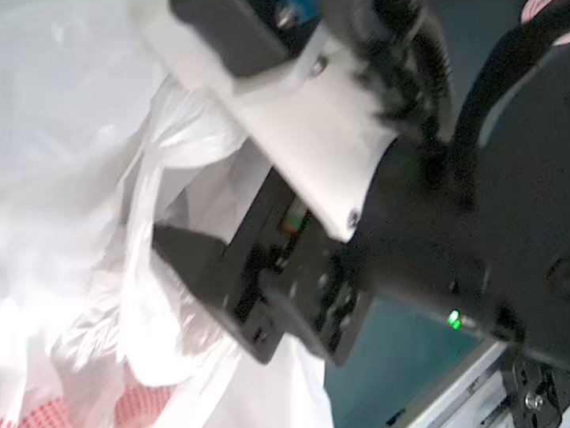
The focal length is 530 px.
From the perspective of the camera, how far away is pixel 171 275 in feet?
0.607

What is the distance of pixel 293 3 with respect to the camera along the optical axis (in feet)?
0.405

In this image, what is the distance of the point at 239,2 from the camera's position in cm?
12.0

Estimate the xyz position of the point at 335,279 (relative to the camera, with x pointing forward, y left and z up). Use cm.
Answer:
(15.6, -1.3, -1.7)

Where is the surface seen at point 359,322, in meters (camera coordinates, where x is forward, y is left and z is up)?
(0.169, -0.021, -0.030)

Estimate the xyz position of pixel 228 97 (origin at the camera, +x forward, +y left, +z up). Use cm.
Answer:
(13.6, 1.5, 2.9)

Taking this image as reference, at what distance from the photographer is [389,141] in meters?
0.138

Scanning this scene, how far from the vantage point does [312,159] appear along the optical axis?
0.447 feet

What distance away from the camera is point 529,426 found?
1.409ft

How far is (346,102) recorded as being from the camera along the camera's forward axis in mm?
134

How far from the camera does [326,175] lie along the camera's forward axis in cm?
13.7

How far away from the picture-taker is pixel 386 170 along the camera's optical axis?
0.137 m
